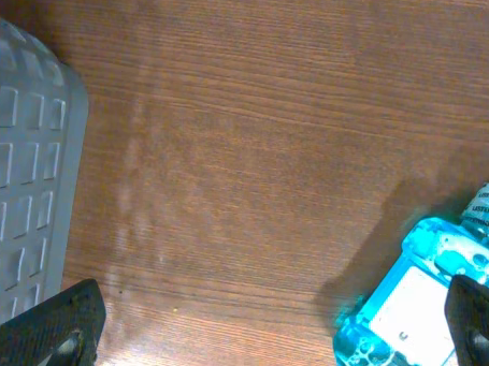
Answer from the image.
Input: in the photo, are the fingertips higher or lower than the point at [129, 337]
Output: higher
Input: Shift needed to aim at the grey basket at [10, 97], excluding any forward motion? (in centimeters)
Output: left by 16.4 cm; up by 2.1 cm
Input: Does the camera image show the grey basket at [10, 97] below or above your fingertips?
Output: above
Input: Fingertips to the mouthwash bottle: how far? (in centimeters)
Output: approx. 19.3 cm
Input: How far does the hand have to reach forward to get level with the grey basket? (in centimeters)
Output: approx. 14.1 cm
